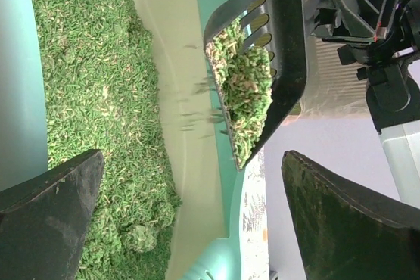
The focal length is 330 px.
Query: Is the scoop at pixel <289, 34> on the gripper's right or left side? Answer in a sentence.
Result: Relative to the end effector, the scoop at pixel <289, 34> falls on the right.
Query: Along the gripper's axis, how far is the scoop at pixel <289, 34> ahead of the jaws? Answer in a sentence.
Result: The scoop at pixel <289, 34> lies ahead of the gripper tips, along the gripper axis, by 120 mm.
